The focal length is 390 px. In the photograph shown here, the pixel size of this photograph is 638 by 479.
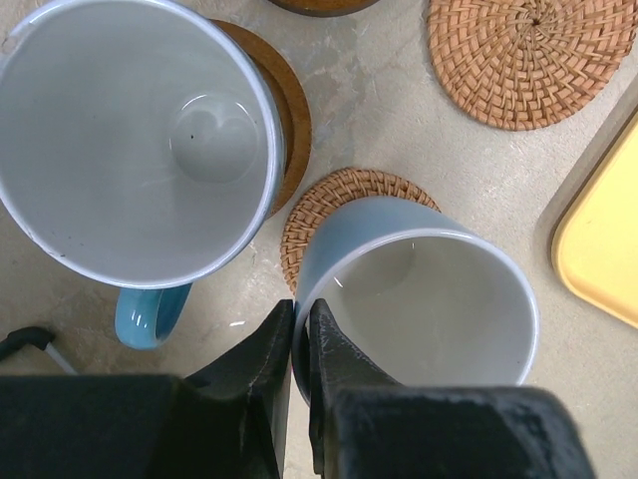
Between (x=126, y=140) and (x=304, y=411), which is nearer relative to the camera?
(x=126, y=140)

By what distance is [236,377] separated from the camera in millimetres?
76

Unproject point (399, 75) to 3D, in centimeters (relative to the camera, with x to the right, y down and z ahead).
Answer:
(4.0, -8.9, 20.6)

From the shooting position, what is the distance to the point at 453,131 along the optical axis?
0.215 metres

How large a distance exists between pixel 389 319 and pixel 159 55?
16.0 cm

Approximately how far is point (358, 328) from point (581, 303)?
152 mm

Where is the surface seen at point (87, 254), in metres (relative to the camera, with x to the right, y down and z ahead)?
(-0.073, 0.004, 0.119)

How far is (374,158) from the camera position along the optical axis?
21.8 centimetres

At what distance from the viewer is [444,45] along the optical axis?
7.76 inches

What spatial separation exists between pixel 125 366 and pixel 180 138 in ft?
0.513

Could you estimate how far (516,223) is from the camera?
0.753 feet

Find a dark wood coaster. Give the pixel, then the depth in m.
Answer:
(294, 125), 0.203 m

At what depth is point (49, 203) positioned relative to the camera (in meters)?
0.118

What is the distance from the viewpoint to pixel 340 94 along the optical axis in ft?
0.684

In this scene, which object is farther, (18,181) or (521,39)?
(521,39)

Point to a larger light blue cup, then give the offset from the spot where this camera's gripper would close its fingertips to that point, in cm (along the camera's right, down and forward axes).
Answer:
(140, 140), offset (-7.3, -7.0, 2.2)

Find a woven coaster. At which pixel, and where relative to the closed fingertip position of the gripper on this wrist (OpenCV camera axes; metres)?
(329, 195), offset (0.011, -0.052, 0.071)

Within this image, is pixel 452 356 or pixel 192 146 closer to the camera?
pixel 452 356

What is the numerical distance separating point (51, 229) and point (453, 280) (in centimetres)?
15.6

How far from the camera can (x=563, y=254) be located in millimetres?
232
